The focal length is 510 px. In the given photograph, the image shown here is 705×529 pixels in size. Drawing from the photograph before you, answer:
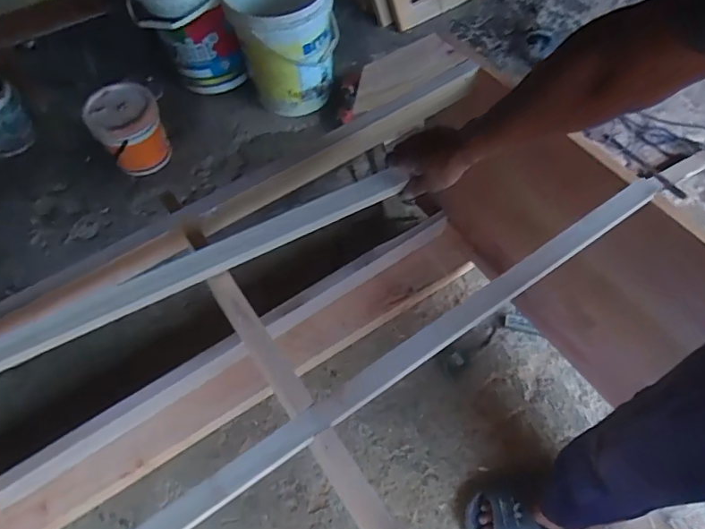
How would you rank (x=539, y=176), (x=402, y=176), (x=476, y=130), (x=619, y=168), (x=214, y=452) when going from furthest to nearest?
(x=619, y=168) > (x=214, y=452) > (x=539, y=176) > (x=402, y=176) > (x=476, y=130)

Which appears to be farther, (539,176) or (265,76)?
(265,76)

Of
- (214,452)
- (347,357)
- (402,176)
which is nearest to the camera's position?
(402,176)

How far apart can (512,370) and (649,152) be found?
2.981 ft

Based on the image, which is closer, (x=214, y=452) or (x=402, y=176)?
(x=402, y=176)

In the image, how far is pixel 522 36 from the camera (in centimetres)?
188.5

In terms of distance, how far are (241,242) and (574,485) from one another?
662mm

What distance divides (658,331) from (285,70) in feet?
3.95

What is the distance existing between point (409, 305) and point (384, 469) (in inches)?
15.81

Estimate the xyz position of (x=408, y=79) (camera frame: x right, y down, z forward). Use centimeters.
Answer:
(10.0, -32.9, 90.6)

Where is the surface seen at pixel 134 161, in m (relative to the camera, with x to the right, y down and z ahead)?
(-0.626, -0.295, 1.475)

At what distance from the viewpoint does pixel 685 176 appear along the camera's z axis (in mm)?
1511

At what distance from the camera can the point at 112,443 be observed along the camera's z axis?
110.2 cm

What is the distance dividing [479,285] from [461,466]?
49.4 cm

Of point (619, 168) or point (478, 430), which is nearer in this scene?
point (478, 430)

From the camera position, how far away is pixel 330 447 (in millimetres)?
591

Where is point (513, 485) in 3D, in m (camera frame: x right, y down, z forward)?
(0.345, 0.474, 1.067)

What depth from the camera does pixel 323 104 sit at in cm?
170.4

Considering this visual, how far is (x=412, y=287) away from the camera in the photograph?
1.29 m

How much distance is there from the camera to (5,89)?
5.046 ft

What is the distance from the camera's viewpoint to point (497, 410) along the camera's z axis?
118.4 cm

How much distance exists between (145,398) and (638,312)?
100.2cm

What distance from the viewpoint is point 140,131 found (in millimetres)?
1412
